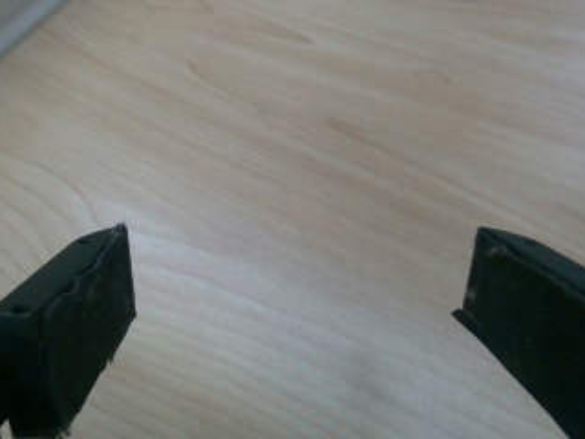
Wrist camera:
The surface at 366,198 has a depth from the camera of 192 mm.
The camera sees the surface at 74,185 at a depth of 192 mm.
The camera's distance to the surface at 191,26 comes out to 248 mm.
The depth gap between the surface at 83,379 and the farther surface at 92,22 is 179 mm.
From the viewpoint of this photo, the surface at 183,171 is 197 mm away.
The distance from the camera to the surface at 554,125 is 215 mm.
